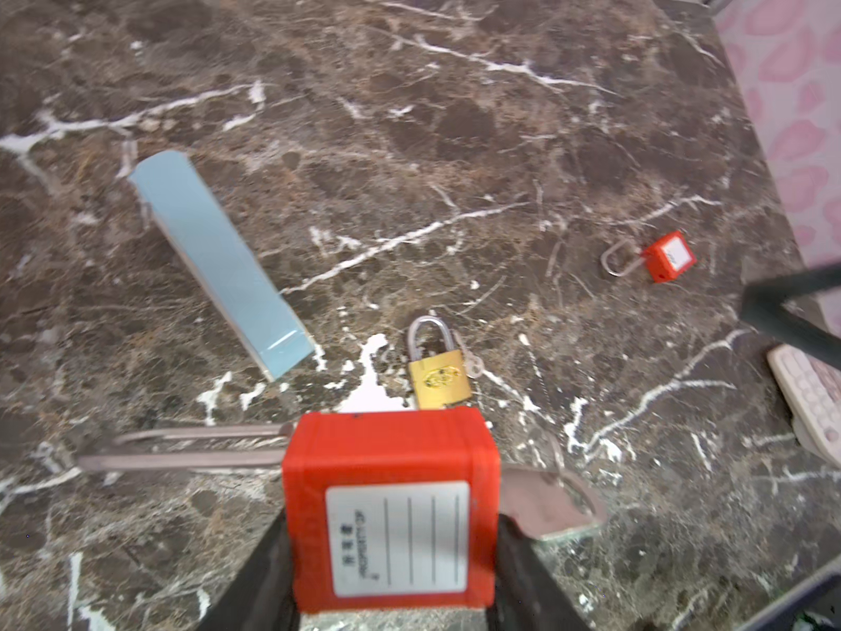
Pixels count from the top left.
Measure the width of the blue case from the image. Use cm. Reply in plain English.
3.6 cm or so.
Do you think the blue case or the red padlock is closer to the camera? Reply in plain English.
The red padlock is in front.
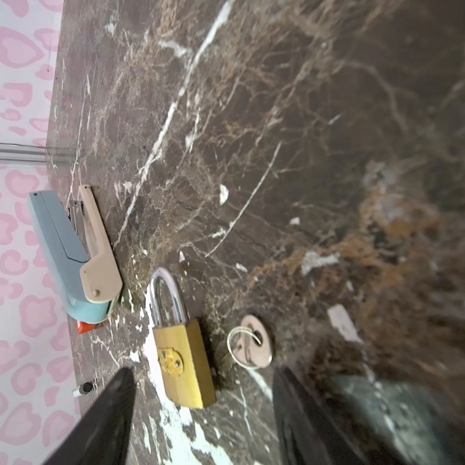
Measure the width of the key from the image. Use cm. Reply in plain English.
2.1 cm or so.
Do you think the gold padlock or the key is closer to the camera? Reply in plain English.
The key is in front.
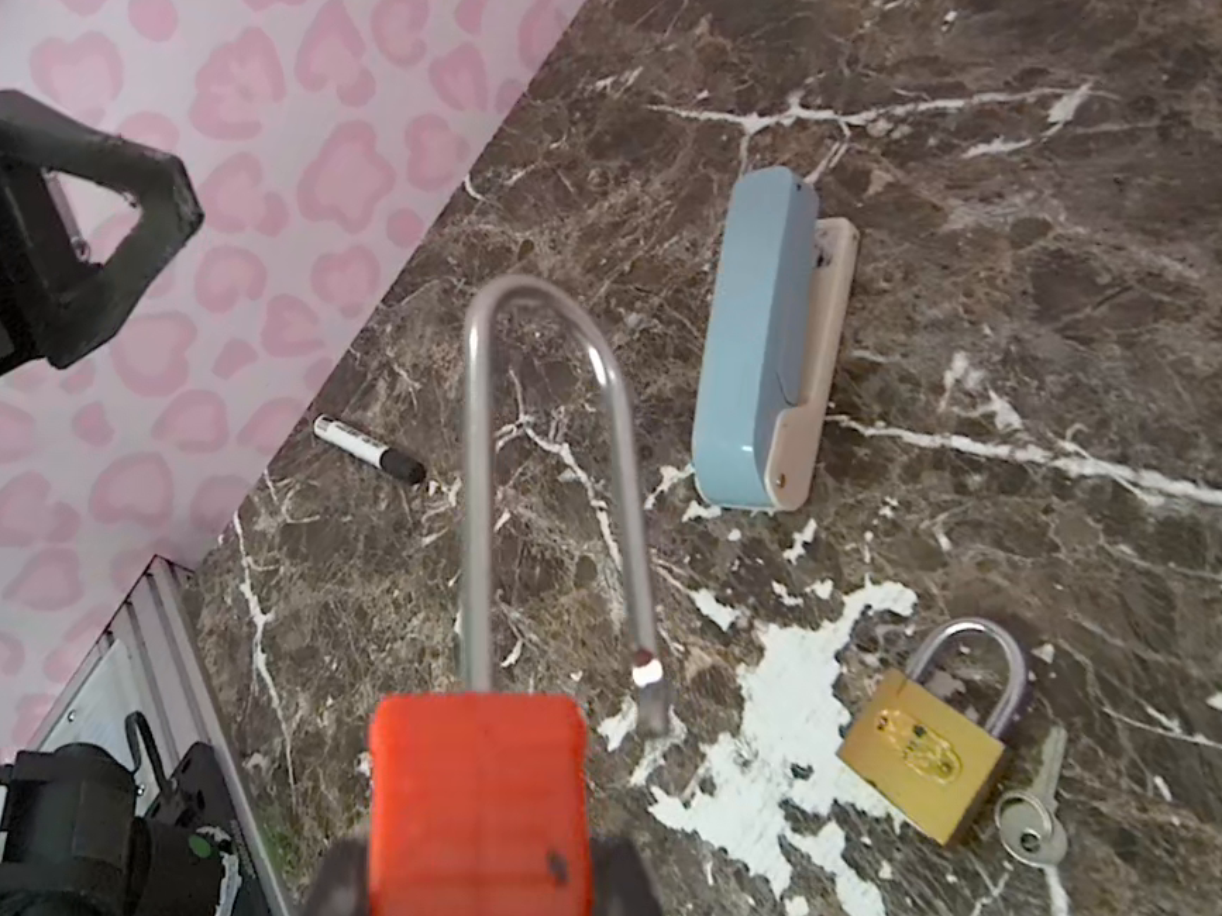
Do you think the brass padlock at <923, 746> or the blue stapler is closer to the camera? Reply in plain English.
The brass padlock is in front.
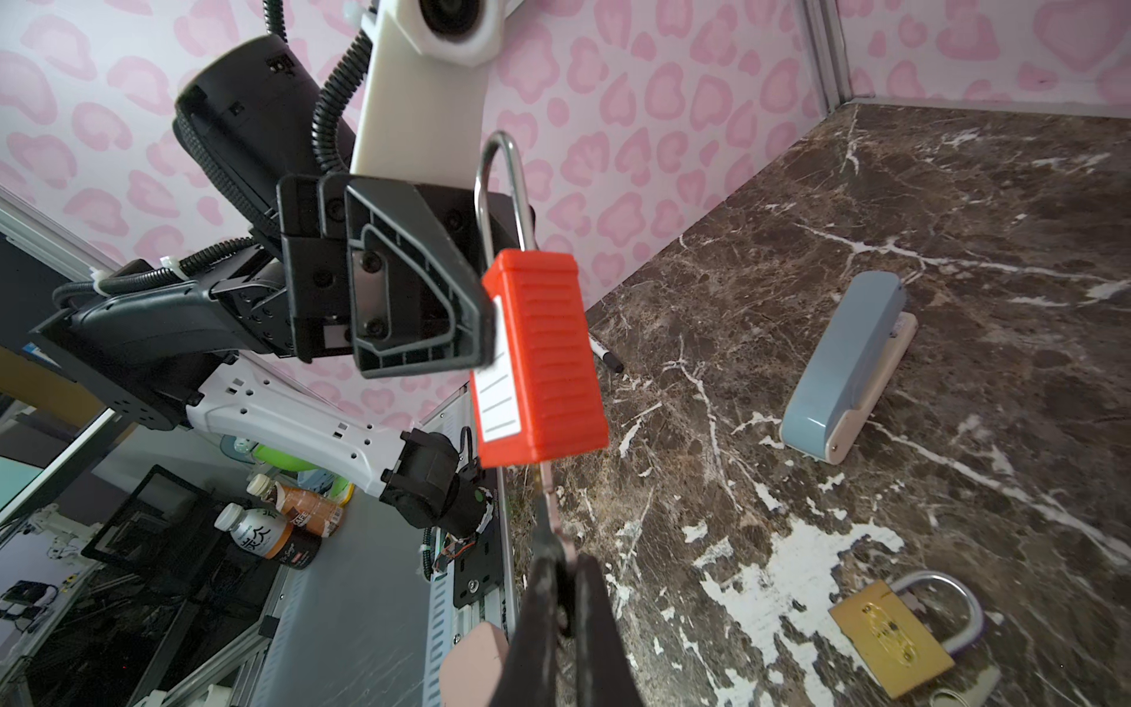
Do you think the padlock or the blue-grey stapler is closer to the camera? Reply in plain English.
The padlock is in front.
